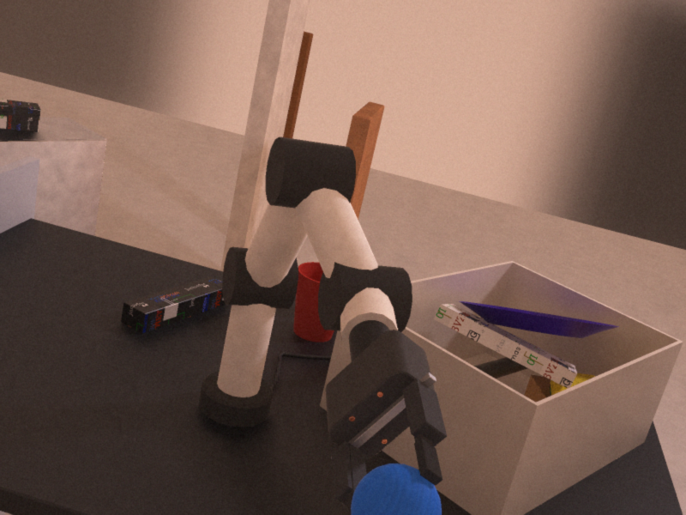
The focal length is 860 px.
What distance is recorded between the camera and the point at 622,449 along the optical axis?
4.045 ft

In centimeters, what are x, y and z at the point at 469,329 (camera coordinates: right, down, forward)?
(16.7, 9.5, 114.4)

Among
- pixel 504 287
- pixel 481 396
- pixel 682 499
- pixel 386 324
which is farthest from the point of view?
pixel 682 499

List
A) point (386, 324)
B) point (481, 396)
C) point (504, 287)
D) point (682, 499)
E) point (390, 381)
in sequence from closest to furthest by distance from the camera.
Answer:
1. point (390, 381)
2. point (386, 324)
3. point (481, 396)
4. point (504, 287)
5. point (682, 499)

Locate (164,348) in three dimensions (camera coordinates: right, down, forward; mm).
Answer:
(-258, 130, 1246)

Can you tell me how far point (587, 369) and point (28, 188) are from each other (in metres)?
1.017

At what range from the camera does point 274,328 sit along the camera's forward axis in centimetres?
138.6

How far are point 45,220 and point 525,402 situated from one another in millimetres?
1929

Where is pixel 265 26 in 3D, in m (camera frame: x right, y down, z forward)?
(-0.259, -0.771, 2.885)

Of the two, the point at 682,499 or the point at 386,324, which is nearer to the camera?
the point at 386,324

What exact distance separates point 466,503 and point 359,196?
1.799 meters

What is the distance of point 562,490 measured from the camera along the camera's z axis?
3.661ft

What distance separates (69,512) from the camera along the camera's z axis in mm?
885

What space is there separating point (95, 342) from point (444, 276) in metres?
0.511

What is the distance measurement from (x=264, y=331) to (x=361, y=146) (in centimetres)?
152.2

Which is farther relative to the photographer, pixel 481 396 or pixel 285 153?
pixel 481 396

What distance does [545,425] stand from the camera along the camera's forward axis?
989mm

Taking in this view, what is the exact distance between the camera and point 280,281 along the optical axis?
40.85 inches

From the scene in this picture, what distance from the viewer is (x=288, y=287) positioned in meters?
1.046

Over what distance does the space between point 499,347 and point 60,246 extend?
0.801m

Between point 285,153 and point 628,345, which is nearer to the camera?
point 285,153

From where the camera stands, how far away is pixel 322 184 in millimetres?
883

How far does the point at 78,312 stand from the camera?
1.290m
